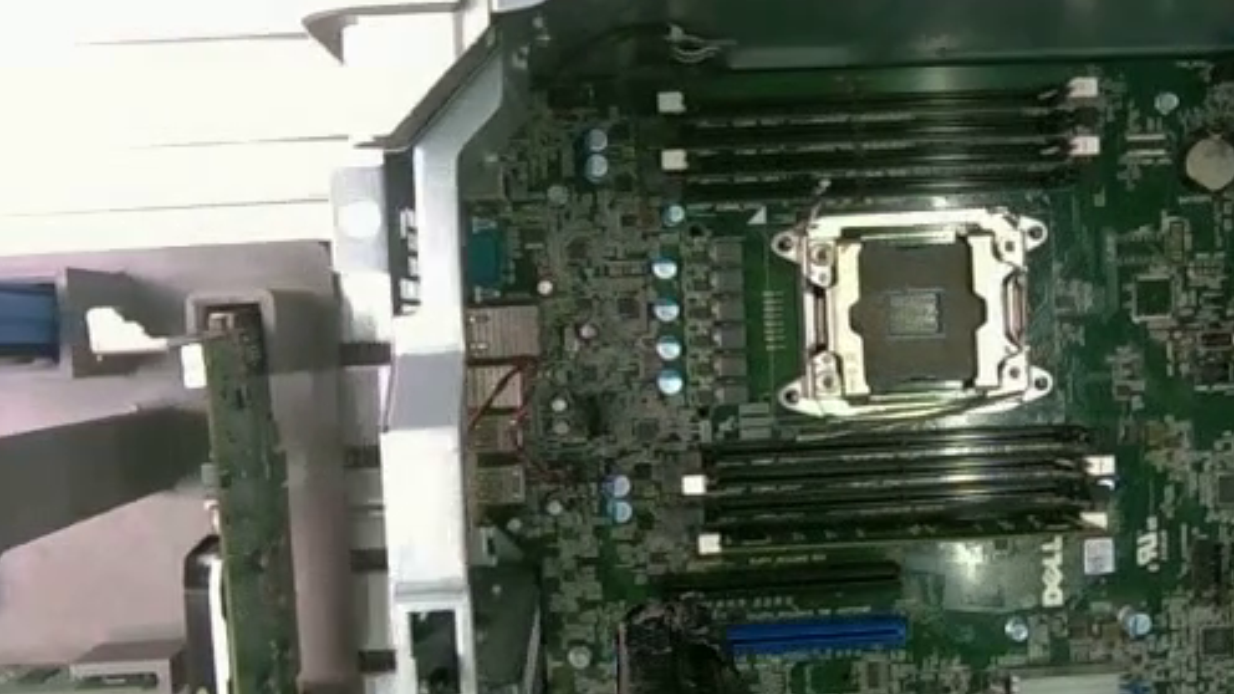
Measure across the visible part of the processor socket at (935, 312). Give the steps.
Physical size ≈ 8.3 cm
Edges: (803, 319), (1027, 308)
Size in the image = √((1027 - 803)² + (319 - 308)²) = 224 px
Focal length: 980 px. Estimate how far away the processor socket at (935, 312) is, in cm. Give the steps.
Distance from the camera = focal length × physical size / size in the image = 980 × 8.3 / 224 = 36.3 cm
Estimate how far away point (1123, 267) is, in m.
0.364
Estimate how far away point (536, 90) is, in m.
0.350
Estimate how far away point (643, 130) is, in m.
0.350
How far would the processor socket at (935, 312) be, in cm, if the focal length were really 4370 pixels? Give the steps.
Distance from the camera = focal length × physical size / size in the image = 4370 × 8.3 / 224 = 161.9 cm
